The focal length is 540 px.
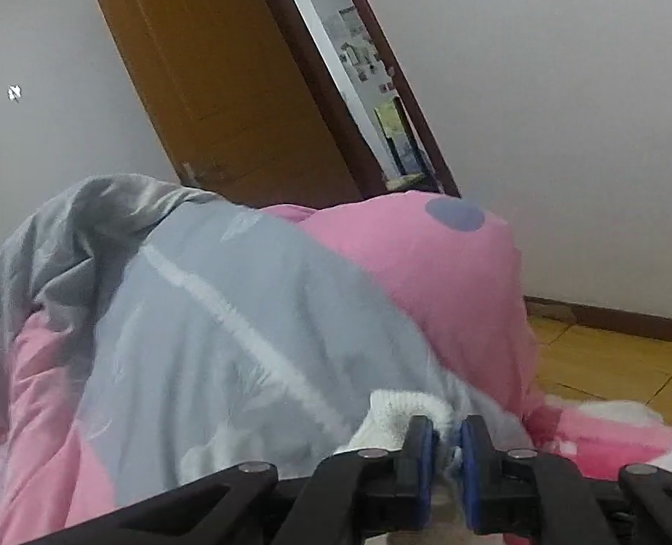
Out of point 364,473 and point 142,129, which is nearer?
point 364,473

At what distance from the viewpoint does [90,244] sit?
0.48 m

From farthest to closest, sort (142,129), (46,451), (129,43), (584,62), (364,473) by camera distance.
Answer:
(142,129) > (129,43) > (584,62) > (46,451) > (364,473)

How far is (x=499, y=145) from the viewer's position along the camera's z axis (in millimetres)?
1382

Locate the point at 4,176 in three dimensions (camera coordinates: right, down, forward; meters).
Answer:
(-1.420, -0.413, 1.957)

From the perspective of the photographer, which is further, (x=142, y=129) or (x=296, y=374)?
(x=142, y=129)

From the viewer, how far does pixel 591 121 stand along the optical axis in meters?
1.05

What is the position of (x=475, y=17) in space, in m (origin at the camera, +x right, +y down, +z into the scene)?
(0.316, -0.634, 1.197)

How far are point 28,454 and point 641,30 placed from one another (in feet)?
3.56

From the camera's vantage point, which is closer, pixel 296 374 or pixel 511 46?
pixel 296 374

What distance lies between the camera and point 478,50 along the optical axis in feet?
4.10

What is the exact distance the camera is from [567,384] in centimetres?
124.2

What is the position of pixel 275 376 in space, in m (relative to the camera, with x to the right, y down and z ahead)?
(-0.031, 0.051, 0.265)

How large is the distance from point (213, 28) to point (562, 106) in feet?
4.88

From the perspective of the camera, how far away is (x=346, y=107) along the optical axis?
232.8 cm

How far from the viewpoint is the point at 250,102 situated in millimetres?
2098

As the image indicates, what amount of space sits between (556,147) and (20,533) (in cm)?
125.8

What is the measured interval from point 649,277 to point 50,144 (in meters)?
2.21

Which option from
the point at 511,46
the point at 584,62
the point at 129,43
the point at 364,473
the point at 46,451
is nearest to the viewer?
the point at 364,473

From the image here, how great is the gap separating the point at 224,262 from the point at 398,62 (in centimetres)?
144.6

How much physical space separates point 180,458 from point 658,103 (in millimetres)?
1014

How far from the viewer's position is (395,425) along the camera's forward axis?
0.481 ft

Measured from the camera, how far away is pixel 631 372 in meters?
1.13
